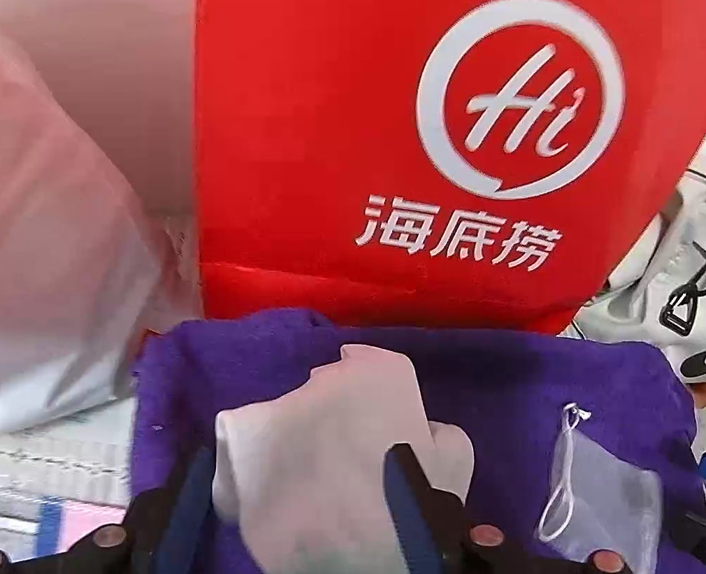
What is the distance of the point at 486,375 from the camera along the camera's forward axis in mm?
229

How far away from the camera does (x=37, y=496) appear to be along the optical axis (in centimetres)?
13.6

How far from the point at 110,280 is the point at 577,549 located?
0.889 ft

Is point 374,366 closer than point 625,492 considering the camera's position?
Yes

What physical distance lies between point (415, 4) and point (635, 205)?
0.477ft

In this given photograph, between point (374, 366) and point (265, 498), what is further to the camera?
point (374, 366)

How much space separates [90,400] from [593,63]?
0.247m

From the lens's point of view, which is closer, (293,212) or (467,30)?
(467,30)

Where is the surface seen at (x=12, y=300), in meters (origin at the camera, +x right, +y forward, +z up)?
(-0.107, 0.105, -0.001)

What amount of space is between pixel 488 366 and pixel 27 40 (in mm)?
312

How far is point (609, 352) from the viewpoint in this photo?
249 mm

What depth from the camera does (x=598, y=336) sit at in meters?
0.292

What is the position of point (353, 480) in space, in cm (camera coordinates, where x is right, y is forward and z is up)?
(0.1, 12.8, -6.2)

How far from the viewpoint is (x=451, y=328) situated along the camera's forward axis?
0.756ft

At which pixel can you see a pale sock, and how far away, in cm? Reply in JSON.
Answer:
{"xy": [325, 488], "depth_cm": 12.2}

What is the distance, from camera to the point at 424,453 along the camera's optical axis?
0.149 m

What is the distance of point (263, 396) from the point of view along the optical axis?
188mm

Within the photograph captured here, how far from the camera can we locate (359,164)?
0.152 m
